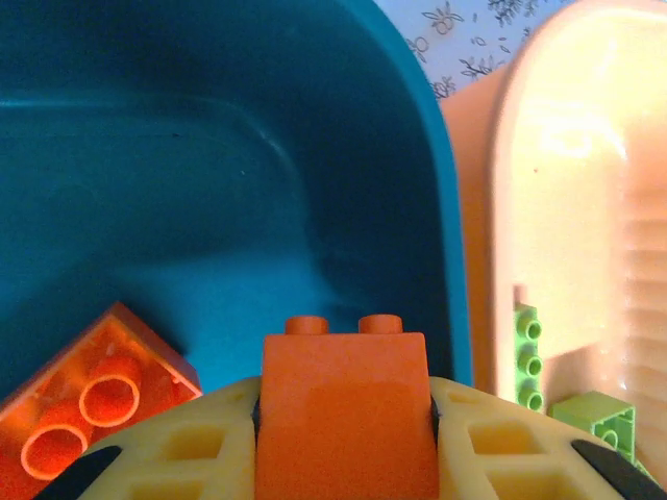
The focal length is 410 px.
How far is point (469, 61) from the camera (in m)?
0.166
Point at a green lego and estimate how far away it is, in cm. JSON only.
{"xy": [528, 396], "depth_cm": 17.1}
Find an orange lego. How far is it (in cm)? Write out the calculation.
Position in the image: (346, 429)
Edges: (260, 407), (430, 407)
Apparent size = 430 - 260 = 170 px
Actual size ≈ 3.0 cm
Distance = focal length · actual size / apparent size = 410 · 3.0 / 170 = 7.2 cm
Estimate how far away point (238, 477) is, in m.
0.061
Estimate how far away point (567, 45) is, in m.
0.114
